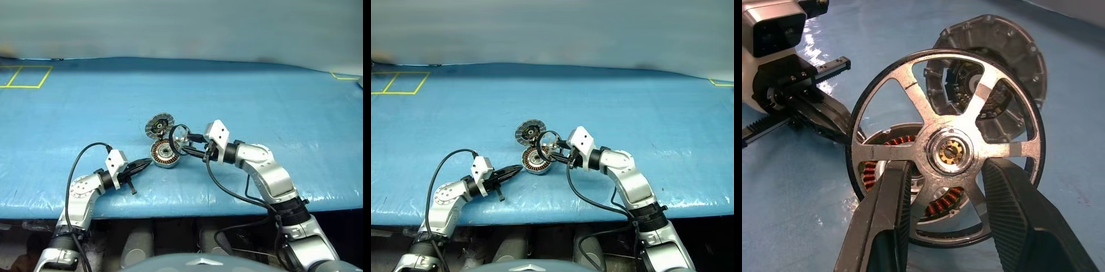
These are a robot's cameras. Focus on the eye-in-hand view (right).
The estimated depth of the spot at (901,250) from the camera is 6 cm.
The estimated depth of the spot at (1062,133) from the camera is 25 cm.
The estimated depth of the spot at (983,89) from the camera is 9 cm.
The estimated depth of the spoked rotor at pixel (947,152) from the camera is 9 cm.
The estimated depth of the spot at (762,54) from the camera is 17 cm.
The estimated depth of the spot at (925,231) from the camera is 11 cm.
